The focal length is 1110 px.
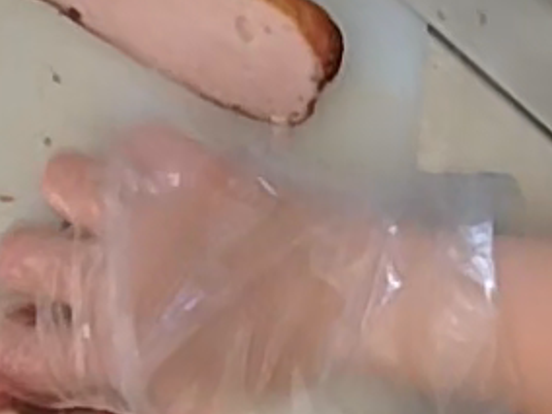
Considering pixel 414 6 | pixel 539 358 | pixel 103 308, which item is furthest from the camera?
pixel 414 6

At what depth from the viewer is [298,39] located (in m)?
0.395

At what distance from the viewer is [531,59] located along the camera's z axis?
1.386 feet

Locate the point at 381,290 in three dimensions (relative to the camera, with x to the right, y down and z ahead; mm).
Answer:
(34, 27, 355)

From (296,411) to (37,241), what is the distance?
10.3 cm

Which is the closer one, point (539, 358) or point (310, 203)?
point (539, 358)

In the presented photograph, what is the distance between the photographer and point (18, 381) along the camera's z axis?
38.3cm

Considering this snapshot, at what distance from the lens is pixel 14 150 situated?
434 mm

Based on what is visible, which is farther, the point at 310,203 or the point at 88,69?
the point at 88,69

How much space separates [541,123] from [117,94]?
16.4 centimetres

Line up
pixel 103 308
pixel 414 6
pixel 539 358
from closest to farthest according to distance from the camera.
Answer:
pixel 539 358, pixel 103 308, pixel 414 6

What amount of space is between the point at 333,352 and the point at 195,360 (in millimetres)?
45

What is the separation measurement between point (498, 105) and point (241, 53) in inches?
4.05

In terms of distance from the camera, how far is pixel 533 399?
0.332 m

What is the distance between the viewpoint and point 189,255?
0.367 m

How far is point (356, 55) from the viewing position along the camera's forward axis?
0.429m

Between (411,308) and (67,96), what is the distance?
0.164m

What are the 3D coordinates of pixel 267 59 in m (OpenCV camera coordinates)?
(-0.003, -0.054, 0.401)

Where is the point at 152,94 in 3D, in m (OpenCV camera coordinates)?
(-0.047, -0.043, 0.423)

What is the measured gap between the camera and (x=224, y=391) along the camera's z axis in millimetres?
367

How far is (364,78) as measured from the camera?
0.430 meters

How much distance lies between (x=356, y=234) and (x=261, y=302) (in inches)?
1.48

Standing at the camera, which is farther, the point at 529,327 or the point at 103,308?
the point at 103,308
